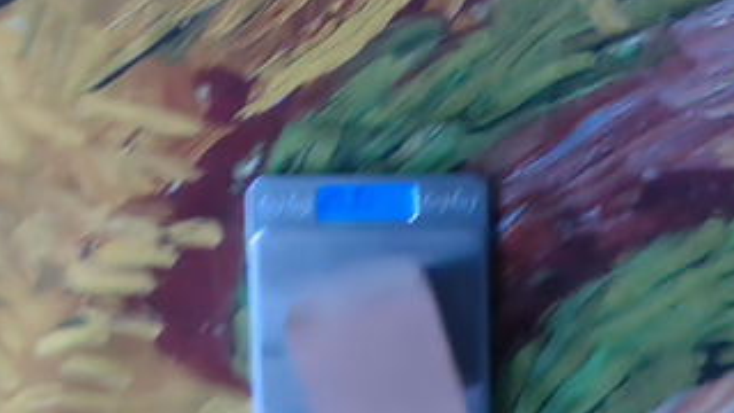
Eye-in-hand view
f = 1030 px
[INFO] the point at (63, 76) depth (centimetres): 44.0
[INFO] the point at (255, 294) camera depth (centimetres): 43.9
[INFO] the point at (30, 10) distance from viewpoint (centimetres): 43.8
[INFO] depth to the point at (329, 400) (centimetres): 44.2
[INFO] the point at (205, 407) distance from the point at (329, 400) (centimetres): 5.7
